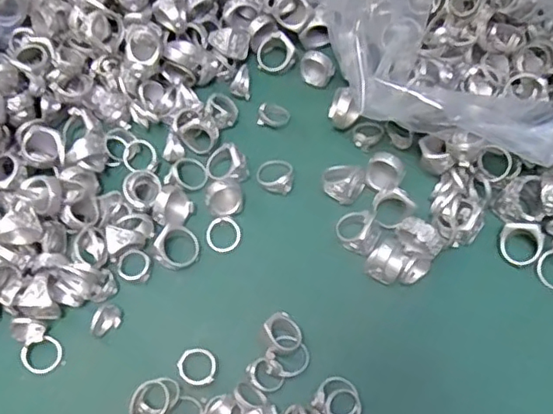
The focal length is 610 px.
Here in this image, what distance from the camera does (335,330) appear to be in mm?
361

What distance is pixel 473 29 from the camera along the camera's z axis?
37.1cm

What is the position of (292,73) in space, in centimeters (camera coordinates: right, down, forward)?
(1.1, -9.8, 44.8)

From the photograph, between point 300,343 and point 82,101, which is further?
point 82,101

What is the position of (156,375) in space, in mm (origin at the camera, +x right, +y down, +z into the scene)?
(-69, 97, 346)

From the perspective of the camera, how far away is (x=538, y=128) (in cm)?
34.9

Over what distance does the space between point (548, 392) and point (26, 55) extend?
1.306 feet

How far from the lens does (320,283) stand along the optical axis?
37.3 centimetres

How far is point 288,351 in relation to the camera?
0.347 meters

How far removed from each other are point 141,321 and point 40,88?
0.558 ft

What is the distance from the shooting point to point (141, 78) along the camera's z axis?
406 mm

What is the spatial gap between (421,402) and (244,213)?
0.157 metres

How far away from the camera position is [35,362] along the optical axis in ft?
1.149

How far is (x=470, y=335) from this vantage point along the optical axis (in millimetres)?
356

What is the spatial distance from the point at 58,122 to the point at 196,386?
211 millimetres

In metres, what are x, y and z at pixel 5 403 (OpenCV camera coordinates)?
(-0.156, 0.113, 0.344)

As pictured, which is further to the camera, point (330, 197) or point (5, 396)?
point (330, 197)

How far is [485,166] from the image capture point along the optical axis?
40.5 cm

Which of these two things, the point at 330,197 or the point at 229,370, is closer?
the point at 229,370

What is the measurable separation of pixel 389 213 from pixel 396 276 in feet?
0.139

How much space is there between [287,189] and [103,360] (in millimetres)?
156
